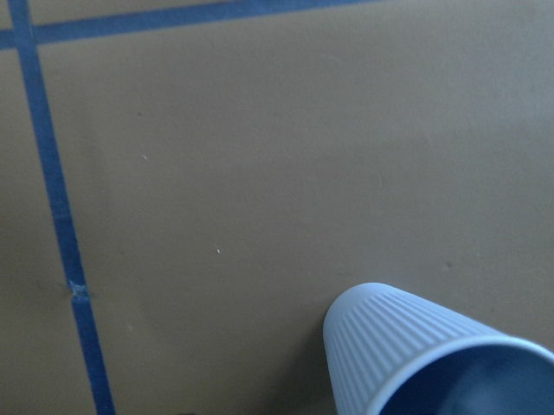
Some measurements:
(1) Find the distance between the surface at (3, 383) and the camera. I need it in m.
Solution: Approximately 0.22m.
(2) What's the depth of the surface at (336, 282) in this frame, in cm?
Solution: Around 23cm.
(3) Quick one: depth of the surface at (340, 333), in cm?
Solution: The camera is 19cm from the surface at (340, 333).
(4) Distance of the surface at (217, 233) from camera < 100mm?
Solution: no
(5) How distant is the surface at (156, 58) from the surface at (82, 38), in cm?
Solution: I get 4cm.
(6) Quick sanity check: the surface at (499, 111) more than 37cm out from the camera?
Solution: no
